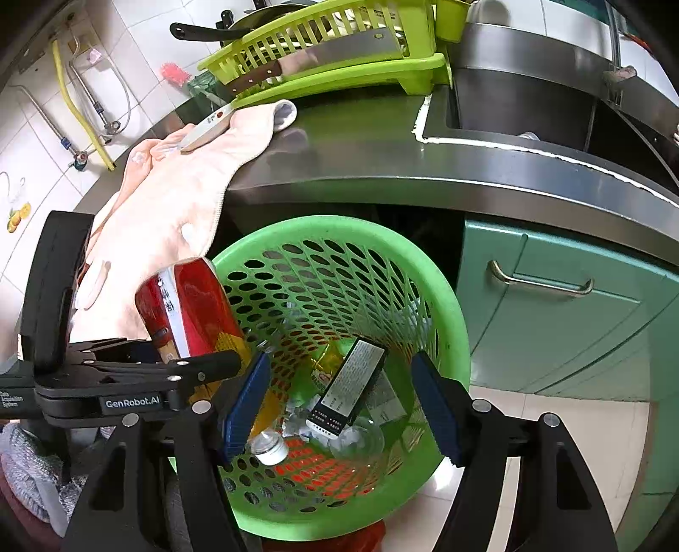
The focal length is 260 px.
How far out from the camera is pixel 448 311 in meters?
0.154

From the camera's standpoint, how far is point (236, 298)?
0.946 feet

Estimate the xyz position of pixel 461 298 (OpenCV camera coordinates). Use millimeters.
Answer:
(155, 12, 305)

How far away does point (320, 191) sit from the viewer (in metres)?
0.242

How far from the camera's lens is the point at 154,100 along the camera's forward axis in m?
0.472

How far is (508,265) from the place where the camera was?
22.6 centimetres

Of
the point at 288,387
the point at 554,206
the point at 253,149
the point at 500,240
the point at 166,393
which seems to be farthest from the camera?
the point at 288,387

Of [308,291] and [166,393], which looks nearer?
[166,393]

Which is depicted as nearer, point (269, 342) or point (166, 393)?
point (166, 393)

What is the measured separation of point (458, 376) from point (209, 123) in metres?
0.726

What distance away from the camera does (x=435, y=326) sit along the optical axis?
16.6 centimetres

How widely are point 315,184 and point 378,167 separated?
0.205 feet

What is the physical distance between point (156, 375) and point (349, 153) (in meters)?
0.248

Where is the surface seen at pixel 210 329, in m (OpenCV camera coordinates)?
(-0.087, 0.028, 0.161)

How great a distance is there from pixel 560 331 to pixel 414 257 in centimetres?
29.8

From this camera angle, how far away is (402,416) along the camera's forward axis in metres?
0.289

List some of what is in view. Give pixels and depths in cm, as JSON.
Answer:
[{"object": "perforated green plastic basket", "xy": [450, 323], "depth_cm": 15.0}, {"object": "brushed steel counter", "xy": [365, 166], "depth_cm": 21.9}]

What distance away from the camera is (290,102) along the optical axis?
30.8 cm
